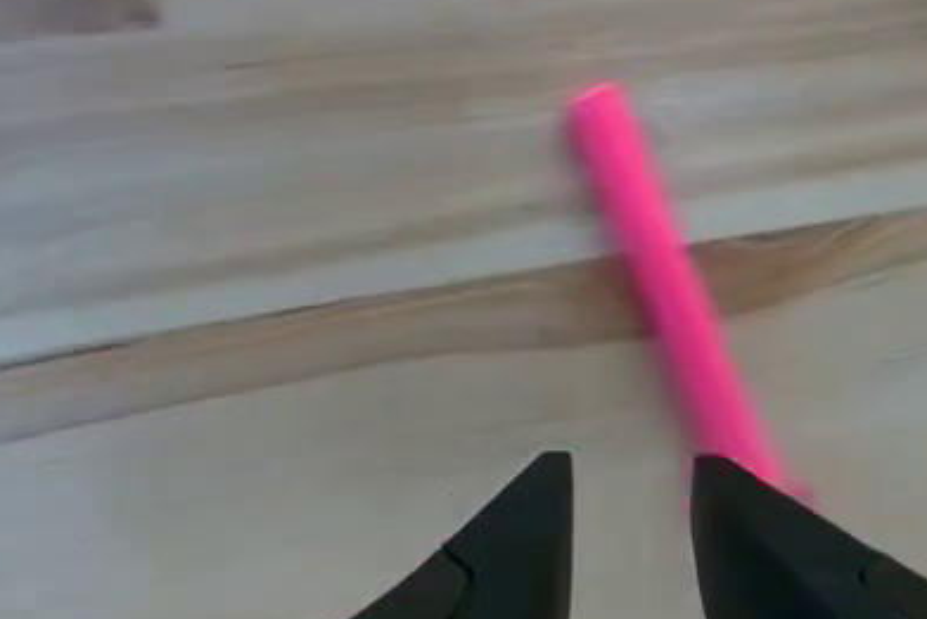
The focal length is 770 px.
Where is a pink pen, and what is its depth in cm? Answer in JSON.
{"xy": [601, 117], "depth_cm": 12.7}
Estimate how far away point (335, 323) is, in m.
0.127
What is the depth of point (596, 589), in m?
0.152
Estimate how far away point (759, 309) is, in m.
0.146
